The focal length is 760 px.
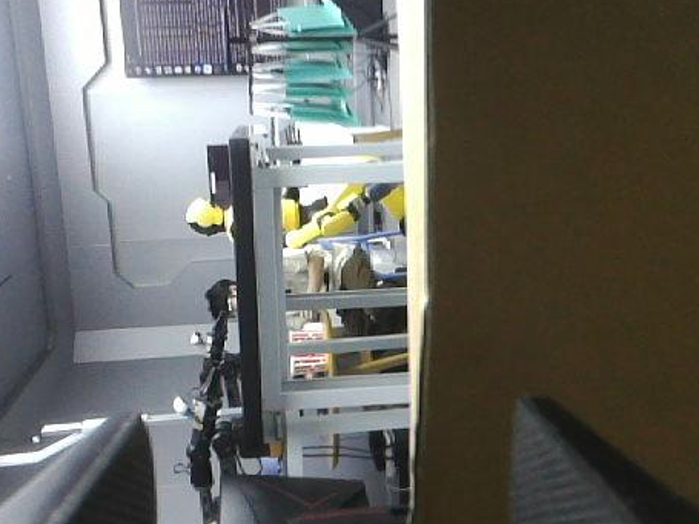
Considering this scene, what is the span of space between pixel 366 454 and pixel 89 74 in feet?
11.356

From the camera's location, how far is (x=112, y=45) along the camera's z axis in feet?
15.560

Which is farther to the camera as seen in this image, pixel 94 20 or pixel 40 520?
pixel 94 20

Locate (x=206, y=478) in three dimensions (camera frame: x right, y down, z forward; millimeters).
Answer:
(-400, 608, 2122)

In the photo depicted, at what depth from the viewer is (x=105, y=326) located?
530.3 cm

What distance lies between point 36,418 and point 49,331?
0.819 m

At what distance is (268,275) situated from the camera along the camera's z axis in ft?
6.118

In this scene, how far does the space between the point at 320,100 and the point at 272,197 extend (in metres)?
1.671

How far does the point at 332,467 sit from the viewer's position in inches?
90.28

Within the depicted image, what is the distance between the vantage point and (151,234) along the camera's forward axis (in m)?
5.079

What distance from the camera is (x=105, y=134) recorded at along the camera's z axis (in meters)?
4.882

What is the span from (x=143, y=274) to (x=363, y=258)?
206.0 cm

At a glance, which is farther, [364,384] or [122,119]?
[122,119]

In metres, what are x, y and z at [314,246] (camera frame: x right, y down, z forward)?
(-0.171, -0.074, 3.655)

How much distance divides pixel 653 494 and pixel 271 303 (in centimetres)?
181.3

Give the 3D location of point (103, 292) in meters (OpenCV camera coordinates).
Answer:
(-1.700, 0.213, 5.209)

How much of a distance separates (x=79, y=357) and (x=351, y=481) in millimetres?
3898

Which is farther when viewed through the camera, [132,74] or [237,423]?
[132,74]

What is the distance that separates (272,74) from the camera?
11.052ft

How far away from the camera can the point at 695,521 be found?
8.3 centimetres

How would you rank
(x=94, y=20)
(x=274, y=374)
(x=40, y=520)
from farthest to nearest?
(x=94, y=20), (x=274, y=374), (x=40, y=520)

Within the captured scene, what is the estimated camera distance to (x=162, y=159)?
16.209 ft

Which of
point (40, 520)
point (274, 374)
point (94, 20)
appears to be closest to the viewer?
point (40, 520)
